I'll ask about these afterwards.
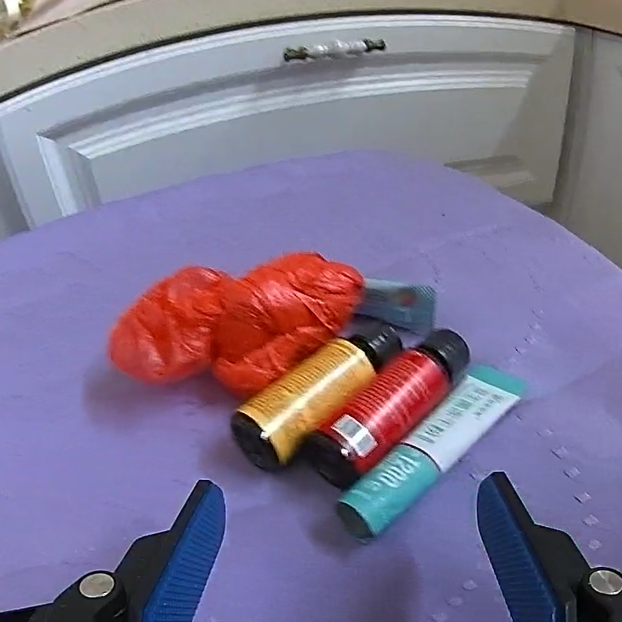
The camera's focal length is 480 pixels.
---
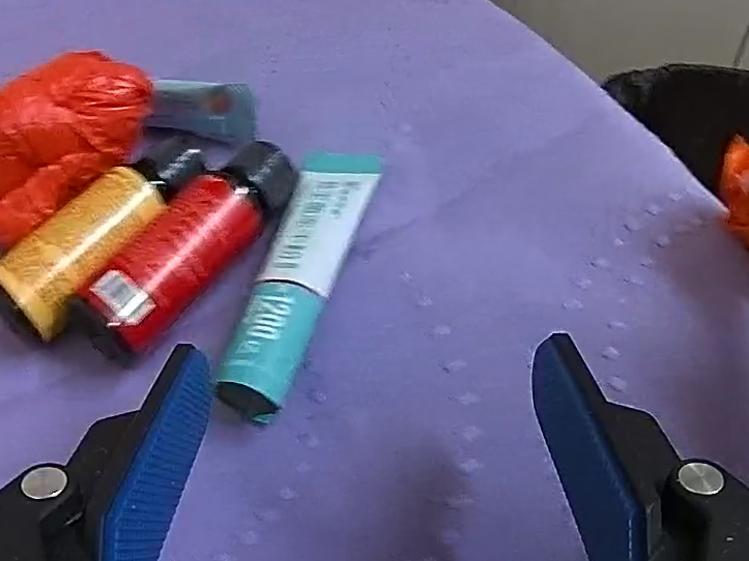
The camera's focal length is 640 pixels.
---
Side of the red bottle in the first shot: right.
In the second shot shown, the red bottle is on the left.
